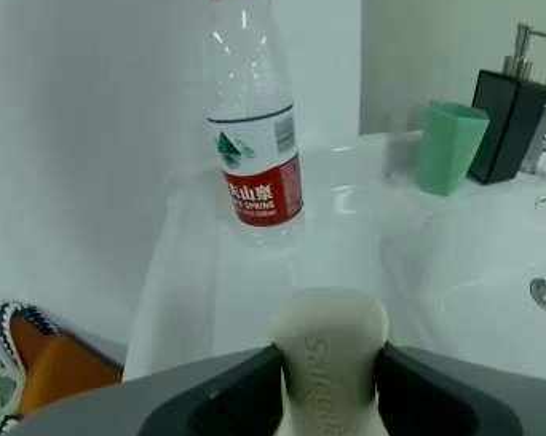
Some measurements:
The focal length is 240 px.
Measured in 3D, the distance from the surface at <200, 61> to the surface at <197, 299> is 24.1 centimeters.
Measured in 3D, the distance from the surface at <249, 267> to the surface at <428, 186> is 21.5 centimeters.
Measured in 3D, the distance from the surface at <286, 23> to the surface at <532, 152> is 38.0 centimeters.
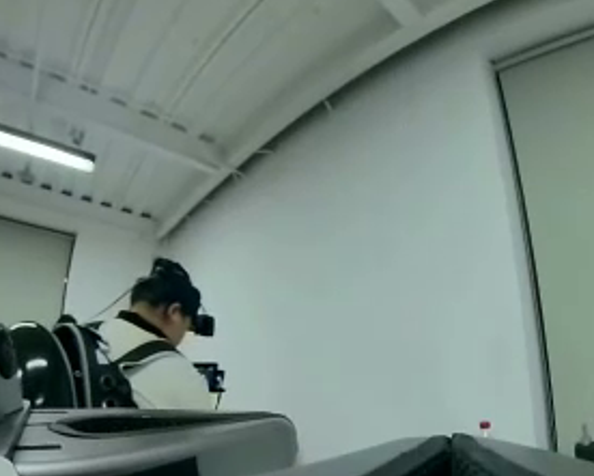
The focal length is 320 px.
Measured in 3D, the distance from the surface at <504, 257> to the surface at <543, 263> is 21.3 centimeters.
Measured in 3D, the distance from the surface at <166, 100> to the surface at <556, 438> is 321.2 centimeters.
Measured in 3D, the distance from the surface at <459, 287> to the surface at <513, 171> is 58.1 centimeters.
